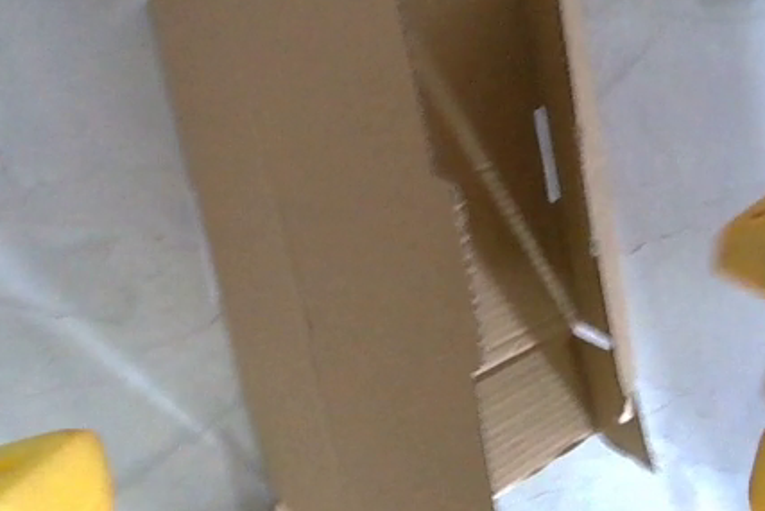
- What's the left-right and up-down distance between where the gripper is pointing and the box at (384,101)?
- 1 centimetre left, 3 centimetres up
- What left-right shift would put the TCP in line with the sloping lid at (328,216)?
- 2 centimetres left
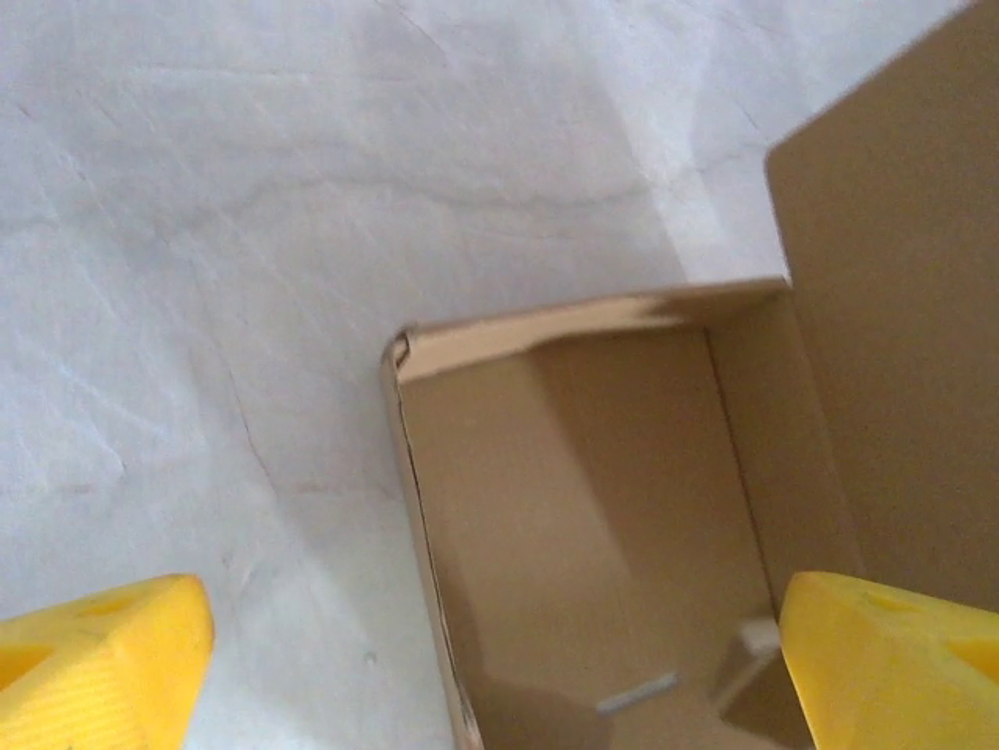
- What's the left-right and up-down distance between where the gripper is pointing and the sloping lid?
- 12 centimetres right, 4 centimetres up
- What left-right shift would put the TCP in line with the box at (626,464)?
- 6 centimetres right
